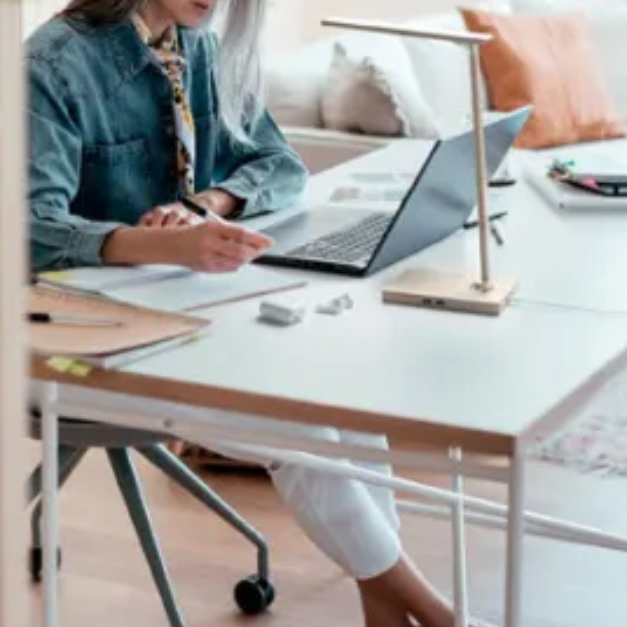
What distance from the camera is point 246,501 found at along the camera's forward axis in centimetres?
388

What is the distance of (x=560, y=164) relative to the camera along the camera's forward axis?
3.38 meters

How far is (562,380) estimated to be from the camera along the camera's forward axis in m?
2.25

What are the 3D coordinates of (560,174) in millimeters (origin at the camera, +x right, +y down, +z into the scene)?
(396, -224, 3331)

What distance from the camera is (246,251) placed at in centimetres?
260

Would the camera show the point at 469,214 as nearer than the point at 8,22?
No

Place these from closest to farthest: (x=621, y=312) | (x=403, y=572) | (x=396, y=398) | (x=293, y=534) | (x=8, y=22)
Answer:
(x=8, y=22) < (x=396, y=398) < (x=621, y=312) < (x=403, y=572) < (x=293, y=534)

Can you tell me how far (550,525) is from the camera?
3108mm

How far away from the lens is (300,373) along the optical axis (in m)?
2.23

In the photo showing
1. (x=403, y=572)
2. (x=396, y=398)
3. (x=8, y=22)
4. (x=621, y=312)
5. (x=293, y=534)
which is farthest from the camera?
(x=293, y=534)

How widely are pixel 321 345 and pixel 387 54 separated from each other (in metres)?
2.56

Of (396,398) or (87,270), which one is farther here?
(87,270)

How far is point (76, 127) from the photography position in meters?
2.89

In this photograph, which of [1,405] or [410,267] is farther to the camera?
[410,267]

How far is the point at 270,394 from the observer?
2145mm

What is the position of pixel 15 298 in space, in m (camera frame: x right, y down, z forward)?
(-0.19, -0.01, 1.32)

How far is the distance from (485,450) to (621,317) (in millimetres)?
537

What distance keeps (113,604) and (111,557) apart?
21cm

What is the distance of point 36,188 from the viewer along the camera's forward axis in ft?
8.98

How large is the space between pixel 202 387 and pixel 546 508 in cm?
183

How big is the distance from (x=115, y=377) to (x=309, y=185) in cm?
111

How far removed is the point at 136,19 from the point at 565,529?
974mm

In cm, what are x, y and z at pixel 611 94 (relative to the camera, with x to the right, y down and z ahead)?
(77, -57, 535)
